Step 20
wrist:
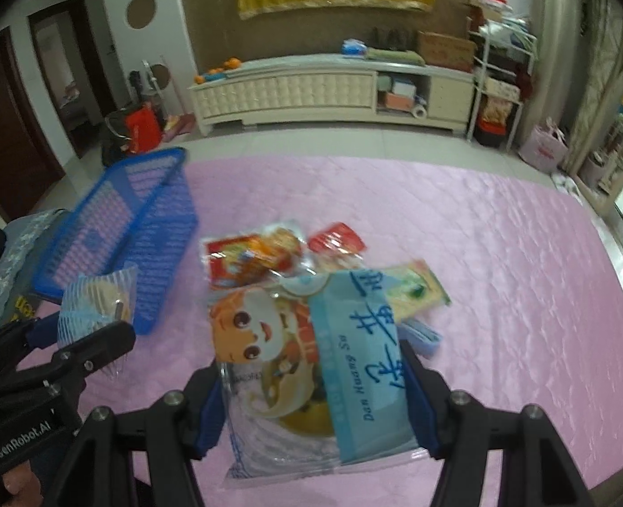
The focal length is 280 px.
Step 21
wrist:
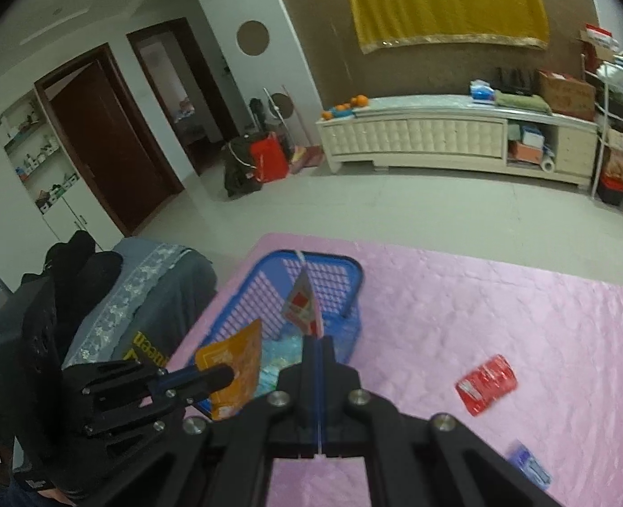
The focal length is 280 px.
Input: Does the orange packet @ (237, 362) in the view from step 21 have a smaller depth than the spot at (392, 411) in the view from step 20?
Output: No.
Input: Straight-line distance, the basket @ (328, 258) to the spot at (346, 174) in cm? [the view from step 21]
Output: 149
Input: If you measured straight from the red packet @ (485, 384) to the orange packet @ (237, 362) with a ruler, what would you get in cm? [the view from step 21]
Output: 32
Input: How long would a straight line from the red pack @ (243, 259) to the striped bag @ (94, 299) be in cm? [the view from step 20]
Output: 19
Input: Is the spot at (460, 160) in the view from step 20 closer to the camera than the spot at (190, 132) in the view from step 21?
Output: Yes.
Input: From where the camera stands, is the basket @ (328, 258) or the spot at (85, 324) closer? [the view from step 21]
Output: basket @ (328, 258)
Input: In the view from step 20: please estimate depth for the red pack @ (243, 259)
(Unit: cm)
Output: 32
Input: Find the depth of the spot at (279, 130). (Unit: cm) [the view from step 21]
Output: 195
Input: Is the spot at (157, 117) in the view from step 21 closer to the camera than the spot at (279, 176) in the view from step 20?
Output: No.
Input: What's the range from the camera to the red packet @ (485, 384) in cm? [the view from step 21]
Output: 28
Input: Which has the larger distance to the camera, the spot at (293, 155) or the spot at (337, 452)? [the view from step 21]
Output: spot at (293, 155)
